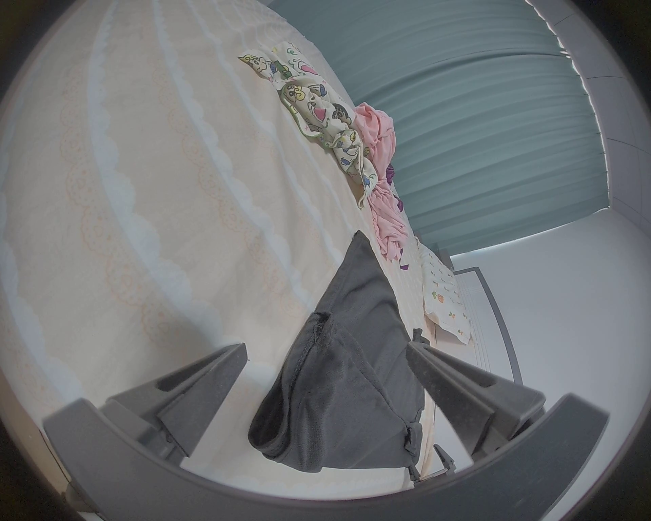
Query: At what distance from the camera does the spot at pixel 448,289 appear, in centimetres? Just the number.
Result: 92.7
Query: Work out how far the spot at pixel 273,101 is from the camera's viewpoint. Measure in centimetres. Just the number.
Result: 18.2
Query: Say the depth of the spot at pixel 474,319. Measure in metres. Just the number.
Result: 0.839
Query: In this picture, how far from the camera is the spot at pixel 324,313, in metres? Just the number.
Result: 0.161
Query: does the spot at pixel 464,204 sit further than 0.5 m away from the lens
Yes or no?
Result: yes
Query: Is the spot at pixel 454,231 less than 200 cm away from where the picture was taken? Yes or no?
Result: yes
